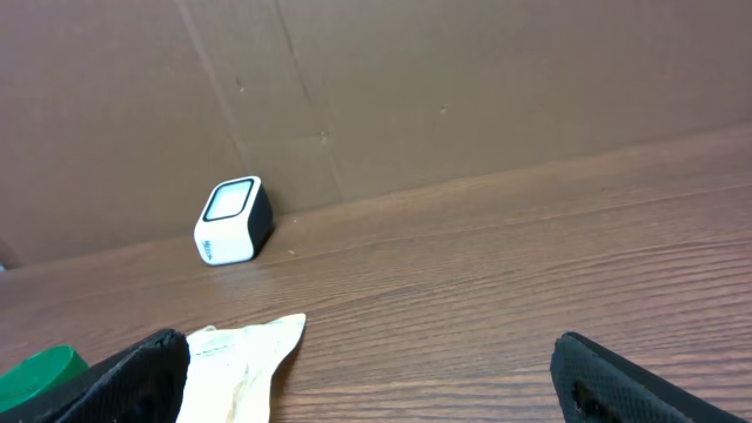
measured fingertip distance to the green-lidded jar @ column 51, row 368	33.7 centimetres
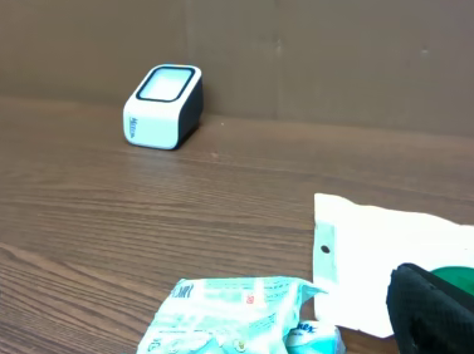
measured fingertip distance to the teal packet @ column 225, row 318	18.6 centimetres
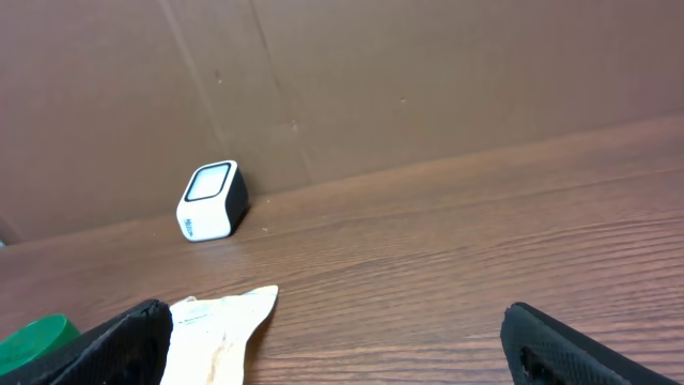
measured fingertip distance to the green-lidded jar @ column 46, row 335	33.7 centimetres
